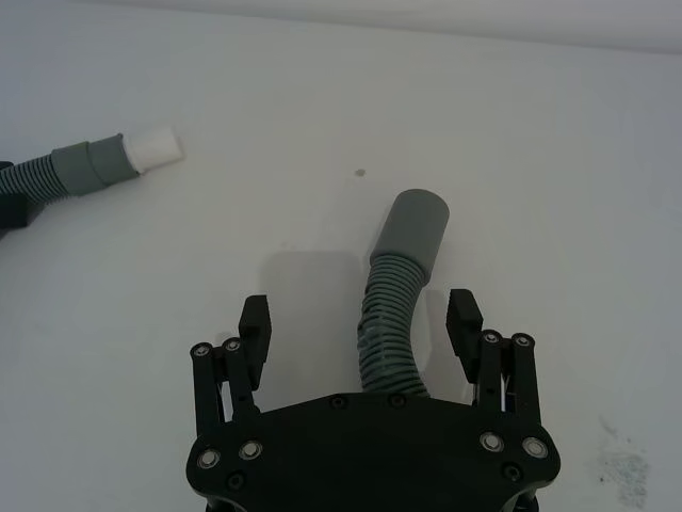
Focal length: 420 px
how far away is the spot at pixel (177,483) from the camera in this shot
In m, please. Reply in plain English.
From where the picture was taken, the spot at pixel (177,483) is about 0.156 m away.
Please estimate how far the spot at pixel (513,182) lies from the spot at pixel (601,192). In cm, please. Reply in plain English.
The spot at pixel (513,182) and the spot at pixel (601,192) are 4.5 cm apart.
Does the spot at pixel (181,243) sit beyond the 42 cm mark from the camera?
Nope.
